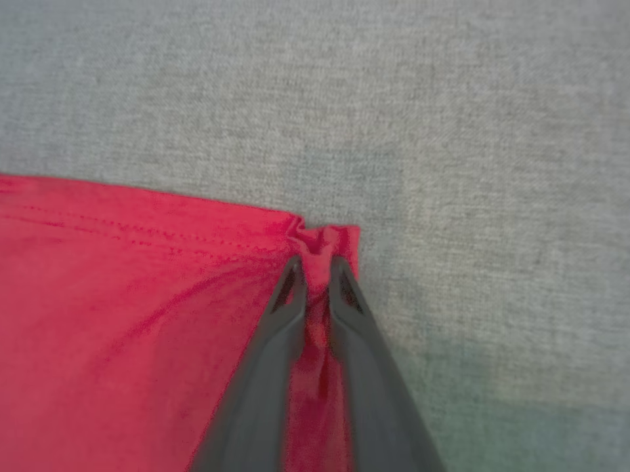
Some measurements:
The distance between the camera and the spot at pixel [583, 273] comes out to one hundred fifteen millimetres.
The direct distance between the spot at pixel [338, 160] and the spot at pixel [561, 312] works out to ninety-eight millimetres.
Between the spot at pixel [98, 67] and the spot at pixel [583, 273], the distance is two hundred twelve millimetres.
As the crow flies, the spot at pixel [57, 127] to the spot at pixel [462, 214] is one hundred seventy-four millimetres.
